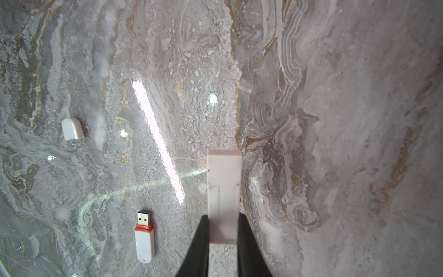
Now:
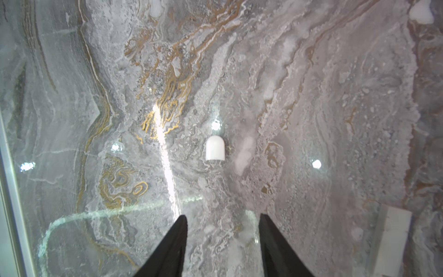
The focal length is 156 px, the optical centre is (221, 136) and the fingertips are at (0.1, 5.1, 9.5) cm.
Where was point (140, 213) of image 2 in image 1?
[38, 189]
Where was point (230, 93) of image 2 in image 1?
[74, 76]
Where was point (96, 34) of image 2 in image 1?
out of view
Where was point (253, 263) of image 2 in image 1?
[129, 219]
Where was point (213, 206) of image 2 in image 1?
[88, 178]
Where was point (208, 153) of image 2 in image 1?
[65, 133]
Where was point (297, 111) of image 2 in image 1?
[132, 85]
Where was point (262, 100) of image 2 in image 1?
[101, 79]
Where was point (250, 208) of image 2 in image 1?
[116, 177]
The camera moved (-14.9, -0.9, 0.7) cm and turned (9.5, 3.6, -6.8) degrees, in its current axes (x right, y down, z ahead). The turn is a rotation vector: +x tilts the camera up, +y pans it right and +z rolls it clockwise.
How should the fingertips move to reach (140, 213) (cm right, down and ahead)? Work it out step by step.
Match in image 1: (38, 189)
Lens distortion: small
Without the rotation = (38, 189) rotated by (-9.5, -3.6, 6.8) degrees = (-8, 199)
Shift in x = -8 - 140 = -148 px
Pixels from centre = -8 - 221 = -229 px
Depth = (focal length · move right - pixels from centre · move ahead) / shift = (156 · (-14.9) - (-229) · 0.7) / (-148) = (-2324.4 - (-160.3)) / (-148) = -2164.1 / (-148) = 14.6 cm
Right of the camera ≈ -7.7 cm
Down from the camera ≈ 6.8 cm
From the fingertips = (right, down, depth) - fingertips = (-7.7, 6.8, 14.6) - (0.1, 5.1, 9.5) = (-7.8, 1.7, 5.1) cm
Is that point where the fingertips would close? no
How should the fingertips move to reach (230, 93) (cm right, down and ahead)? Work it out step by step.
Match in image 1: (74, 76)
Lens distortion: small
Without the rotation = (74, 76) rotated by (-9.5, -3.6, 6.8) degrees = (71, 84)
Shift in x = 71 - 230 = -159 px
Pixels from centre = 71 - 221 = -150 px
Depth = (focal length · move right - pixels from centre · move ahead) / shift = (156 · (-14.9) - (-150) · 0.7) / (-159) = (-2324.4 - (-105)) / (-159) = -2219.4 / (-159) = 14.0 cm
Right of the camera ≈ 0.8 cm
Down from the camera ≈ -3.6 cm
From the fingertips = (right, down, depth) - fingertips = (0.8, -3.6, 14.0) - (0.1, 5.1, 9.5) = (0.7, -8.7, 4.5) cm
Is that point where the fingertips would close? no
